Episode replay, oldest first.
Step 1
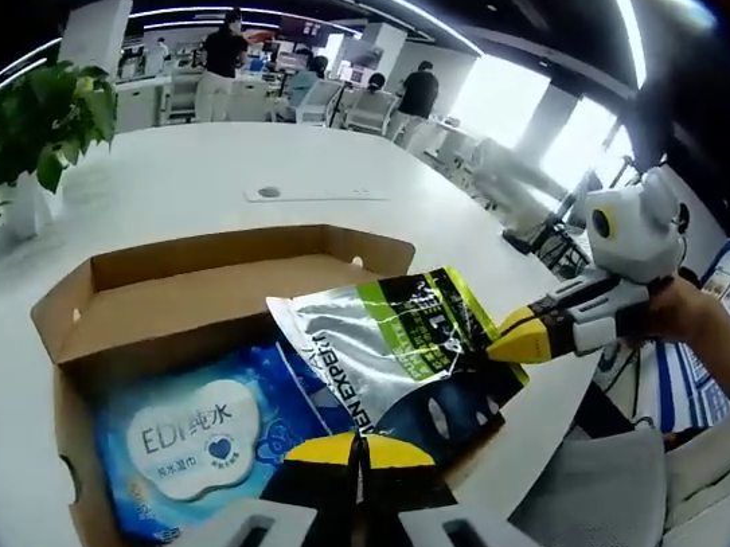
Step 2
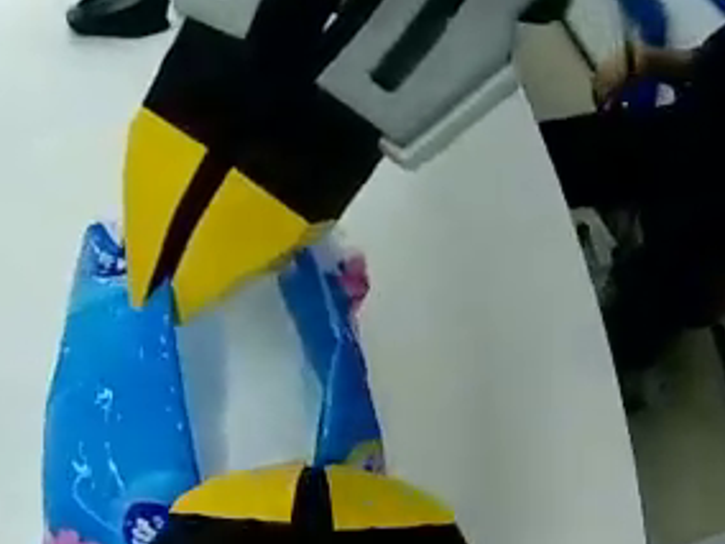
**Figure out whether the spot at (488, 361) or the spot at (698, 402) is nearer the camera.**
spot at (488, 361)

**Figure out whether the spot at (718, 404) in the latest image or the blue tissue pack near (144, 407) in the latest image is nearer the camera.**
blue tissue pack near (144, 407) in the latest image

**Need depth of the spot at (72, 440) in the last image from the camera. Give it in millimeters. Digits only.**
112

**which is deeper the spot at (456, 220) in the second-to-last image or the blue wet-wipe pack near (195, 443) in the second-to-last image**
spot at (456, 220) in the second-to-last image

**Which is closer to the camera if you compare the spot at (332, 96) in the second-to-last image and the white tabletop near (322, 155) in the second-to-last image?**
white tabletop near (322, 155) in the second-to-last image

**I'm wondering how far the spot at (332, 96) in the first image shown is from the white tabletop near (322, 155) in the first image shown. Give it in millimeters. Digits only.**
2147

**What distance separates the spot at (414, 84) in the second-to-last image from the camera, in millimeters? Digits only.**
2682

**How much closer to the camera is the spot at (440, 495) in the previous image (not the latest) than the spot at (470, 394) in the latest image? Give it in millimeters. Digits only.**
240

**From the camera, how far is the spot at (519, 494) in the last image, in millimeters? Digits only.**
265

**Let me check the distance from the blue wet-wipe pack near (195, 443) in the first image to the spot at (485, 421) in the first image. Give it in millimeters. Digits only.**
190

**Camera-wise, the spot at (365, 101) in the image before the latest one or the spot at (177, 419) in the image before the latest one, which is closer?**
spot at (177, 419) in the image before the latest one

